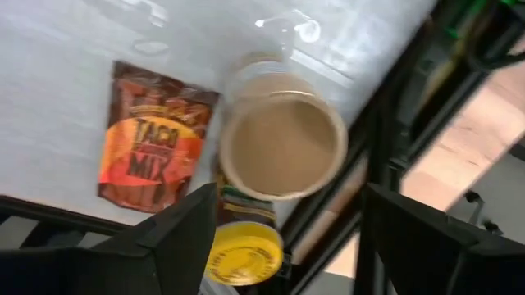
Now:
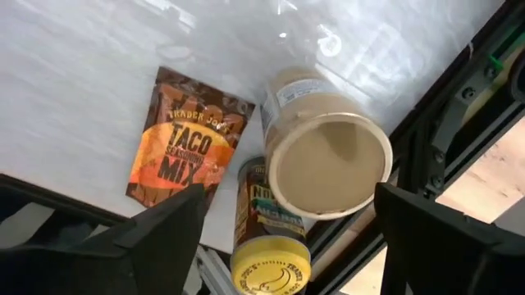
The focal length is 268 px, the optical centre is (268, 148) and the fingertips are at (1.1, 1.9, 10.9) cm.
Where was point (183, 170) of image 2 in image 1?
[153, 166]
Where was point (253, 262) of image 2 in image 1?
[221, 249]
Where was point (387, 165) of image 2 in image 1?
[342, 141]
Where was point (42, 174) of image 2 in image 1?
[12, 184]
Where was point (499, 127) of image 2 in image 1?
[461, 98]
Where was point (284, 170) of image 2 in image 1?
[238, 154]
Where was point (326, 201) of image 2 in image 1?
[285, 183]
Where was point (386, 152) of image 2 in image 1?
[340, 129]
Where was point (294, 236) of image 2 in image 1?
[263, 221]
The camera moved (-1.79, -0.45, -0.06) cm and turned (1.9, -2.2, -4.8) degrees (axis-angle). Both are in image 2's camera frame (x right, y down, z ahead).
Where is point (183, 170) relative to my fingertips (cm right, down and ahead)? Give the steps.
Match in image 1: (153, 166)
Lens distortion: small
Corrected for the turn = (153, 166) rotated by (-1.9, 2.2, 4.8) degrees = (163, 165)
Parallax in x = 163 − 183 = -20 px
Pixels from centre = 163 − 268 = -105 px
Depth = (focal length × move right − pixels from centre × move ahead) / parallax = (268 × (-1.79) − (-105) × (-0.06)) / (-20) = (-479.72 − 6.3) / (-20) = -486.02 / (-20) = 24.3 cm
Right of the camera = (x − centre x) × depth / focal length = (183 − 268) × 24.3 / 268 = -7.7 cm
Down from the camera = (y − centre y) × depth / focal length = (170 − 148) × 24.3 / 268 = 2.0 cm
From the fingertips = (right, down, depth) − fingertips = (-7.7, 2.0, 24.3) − (1.1, 1.9, 10.9) = (-8.8, 0.1, 13.4) cm
Would the fingertips close on that exact spot? no
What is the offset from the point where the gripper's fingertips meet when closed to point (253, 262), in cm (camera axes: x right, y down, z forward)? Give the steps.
Match in image 1: (221, 249)
Lens distortion: small
Corrected for the turn = (221, 249) rotated by (-1.9, 2.2, 4.8) degrees = (222, 255)
Parallax in x = 222 − 253 = -31 px
Pixels from centre = 222 − 268 = -46 px
Depth = (focal length × move right − pixels from centre × move ahead) / parallax = (268 × (-1.79) − (-46) × (-0.06)) / (-31) = (-479.72 − 2.76) / (-31) = -482.48 / (-31) = 15.6 cm
Right of the camera = (x − centre x) × depth / focal length = (253 − 268) × 15.6 / 268 = -0.9 cm
Down from the camera = (y − centre y) × depth / focal length = (262 − 148) × 15.6 / 268 = 6.6 cm
From the fingertips = (right, down, depth) − fingertips = (-0.9, 6.6, 15.6) − (1.1, 1.9, 10.9) = (-2.0, 4.7, 4.7) cm
Would the fingertips close on that exact spot? no
